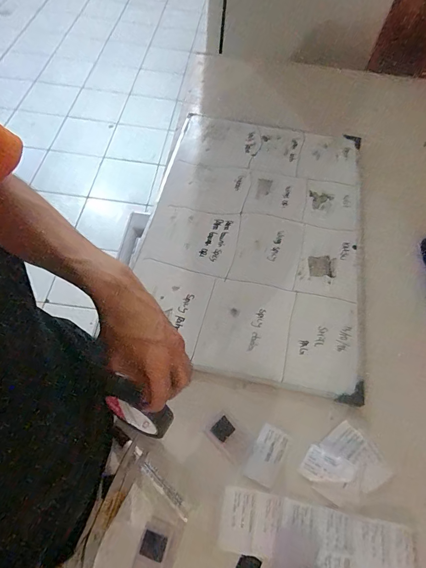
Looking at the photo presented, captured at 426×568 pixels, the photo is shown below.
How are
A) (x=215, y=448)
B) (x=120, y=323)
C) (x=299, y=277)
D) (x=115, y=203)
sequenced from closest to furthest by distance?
(x=120, y=323), (x=215, y=448), (x=299, y=277), (x=115, y=203)

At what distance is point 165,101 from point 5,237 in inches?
76.91

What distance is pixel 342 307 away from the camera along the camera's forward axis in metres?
0.578

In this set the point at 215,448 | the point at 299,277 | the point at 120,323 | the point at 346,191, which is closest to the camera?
the point at 120,323

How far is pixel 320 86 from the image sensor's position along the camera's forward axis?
92.6 cm

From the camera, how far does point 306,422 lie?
494mm

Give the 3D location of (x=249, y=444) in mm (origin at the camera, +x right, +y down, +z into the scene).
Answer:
(48, 213, 478)

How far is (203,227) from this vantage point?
65.4 centimetres

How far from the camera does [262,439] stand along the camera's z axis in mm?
481

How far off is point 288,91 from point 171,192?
54.6 centimetres

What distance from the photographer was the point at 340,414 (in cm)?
50.3

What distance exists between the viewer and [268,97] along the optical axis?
41.36 inches

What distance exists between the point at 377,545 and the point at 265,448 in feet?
0.530

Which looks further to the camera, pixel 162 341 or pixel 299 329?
pixel 299 329

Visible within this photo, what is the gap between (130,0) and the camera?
7.605 ft

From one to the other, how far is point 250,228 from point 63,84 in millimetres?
1910

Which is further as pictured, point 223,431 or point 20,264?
point 223,431

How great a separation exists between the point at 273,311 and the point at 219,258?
13.0cm

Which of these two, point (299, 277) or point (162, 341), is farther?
point (299, 277)

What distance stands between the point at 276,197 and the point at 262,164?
91mm

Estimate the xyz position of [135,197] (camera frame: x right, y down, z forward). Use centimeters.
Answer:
(-38.2, -42.7, 178.1)

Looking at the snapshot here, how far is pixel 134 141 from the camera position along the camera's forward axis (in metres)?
1.884

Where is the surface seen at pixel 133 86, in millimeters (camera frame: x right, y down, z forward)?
(-463, -1156, 2112)
